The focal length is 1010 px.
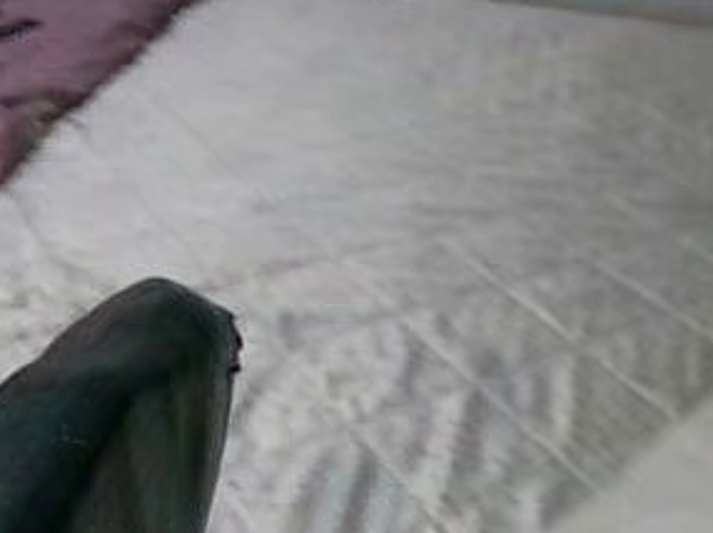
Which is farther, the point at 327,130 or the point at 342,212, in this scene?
the point at 327,130

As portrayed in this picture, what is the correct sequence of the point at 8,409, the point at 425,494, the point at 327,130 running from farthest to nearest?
1. the point at 327,130
2. the point at 425,494
3. the point at 8,409

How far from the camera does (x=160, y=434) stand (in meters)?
0.082

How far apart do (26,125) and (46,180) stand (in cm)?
8.9

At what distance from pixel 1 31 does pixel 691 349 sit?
0.877 m

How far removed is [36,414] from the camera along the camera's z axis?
0.238ft

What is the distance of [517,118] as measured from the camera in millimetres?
1097

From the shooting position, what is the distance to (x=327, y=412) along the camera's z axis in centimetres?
68.6

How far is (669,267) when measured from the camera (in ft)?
2.775

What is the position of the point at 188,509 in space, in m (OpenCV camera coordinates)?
(-0.015, 0.022, 0.092)

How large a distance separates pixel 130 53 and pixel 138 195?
0.334 m

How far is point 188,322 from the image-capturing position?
9.3 centimetres

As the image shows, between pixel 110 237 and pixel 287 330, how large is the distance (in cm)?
20.1

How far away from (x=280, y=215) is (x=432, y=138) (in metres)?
0.220

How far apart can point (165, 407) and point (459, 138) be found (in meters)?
0.986

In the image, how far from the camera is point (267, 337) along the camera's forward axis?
2.489ft

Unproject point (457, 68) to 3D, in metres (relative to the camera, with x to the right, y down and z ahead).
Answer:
(0.124, -0.237, 1.218)

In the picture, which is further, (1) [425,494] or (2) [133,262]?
(2) [133,262]

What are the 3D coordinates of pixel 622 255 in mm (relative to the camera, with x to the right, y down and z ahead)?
(232, -9, 860)

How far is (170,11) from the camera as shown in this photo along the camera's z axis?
1.330m

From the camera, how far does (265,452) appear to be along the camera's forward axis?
0.654m

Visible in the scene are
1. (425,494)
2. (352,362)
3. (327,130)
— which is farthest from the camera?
(327,130)

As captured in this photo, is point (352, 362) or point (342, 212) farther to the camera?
point (342, 212)
